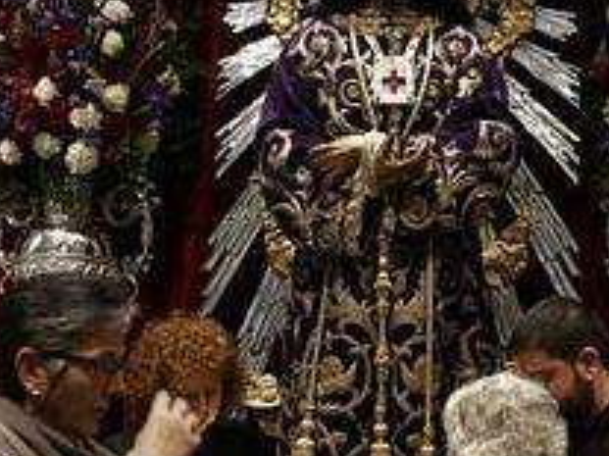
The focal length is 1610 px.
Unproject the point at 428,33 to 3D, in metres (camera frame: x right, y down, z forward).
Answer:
(0.38, -0.59, 4.93)

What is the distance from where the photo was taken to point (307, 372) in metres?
4.72

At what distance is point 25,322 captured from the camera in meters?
2.49

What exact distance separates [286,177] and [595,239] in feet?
4.62

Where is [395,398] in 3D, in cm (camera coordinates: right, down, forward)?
(27, 50, 467)

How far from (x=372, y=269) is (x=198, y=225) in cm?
118

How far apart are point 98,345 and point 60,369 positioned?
7 cm

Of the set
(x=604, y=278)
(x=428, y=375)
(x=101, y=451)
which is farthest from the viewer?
(x=604, y=278)

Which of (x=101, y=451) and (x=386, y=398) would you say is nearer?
(x=101, y=451)

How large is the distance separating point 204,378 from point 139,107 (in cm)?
128

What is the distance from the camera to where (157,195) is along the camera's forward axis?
563cm

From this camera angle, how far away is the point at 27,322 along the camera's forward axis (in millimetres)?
2493

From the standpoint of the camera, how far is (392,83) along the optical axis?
4.82 m

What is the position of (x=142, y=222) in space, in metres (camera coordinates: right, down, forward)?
(-0.55, -0.02, 5.45)

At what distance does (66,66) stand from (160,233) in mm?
991

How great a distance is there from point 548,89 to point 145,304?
5.28ft

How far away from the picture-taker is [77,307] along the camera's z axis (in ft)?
8.16

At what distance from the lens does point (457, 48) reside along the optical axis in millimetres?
4891

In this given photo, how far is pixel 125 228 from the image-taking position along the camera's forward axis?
5.53 m

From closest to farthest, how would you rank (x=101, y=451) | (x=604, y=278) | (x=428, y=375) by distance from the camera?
(x=101, y=451) → (x=428, y=375) → (x=604, y=278)

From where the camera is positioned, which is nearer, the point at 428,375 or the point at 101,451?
the point at 101,451

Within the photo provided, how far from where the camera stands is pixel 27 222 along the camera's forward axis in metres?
5.15
